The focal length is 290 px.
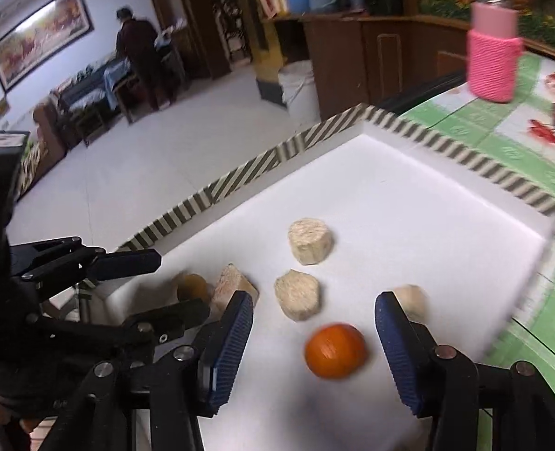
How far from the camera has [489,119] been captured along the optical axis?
0.27 meters

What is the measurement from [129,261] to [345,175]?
7.71 inches

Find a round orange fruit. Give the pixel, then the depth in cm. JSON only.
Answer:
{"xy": [335, 350], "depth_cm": 12.9}

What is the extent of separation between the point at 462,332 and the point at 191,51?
160.85 inches

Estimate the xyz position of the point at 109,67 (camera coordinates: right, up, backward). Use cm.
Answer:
(-226.7, 201.6, -285.8)

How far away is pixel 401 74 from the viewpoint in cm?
119.8

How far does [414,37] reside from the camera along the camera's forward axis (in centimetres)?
101.6

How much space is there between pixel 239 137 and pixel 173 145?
63.5 centimetres

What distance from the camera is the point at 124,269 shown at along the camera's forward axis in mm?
183

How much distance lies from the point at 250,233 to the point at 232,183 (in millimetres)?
47

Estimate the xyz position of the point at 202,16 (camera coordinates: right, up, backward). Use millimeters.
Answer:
(-1011, 2549, -2765)

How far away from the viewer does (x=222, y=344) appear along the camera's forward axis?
8.4 centimetres

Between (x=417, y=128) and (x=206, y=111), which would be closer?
(x=417, y=128)

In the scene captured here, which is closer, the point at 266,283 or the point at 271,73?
the point at 266,283

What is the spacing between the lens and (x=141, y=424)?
0.14 metres

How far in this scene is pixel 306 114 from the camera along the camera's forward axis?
182.9 cm

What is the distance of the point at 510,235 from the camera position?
16.6cm

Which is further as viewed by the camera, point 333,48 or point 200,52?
point 200,52
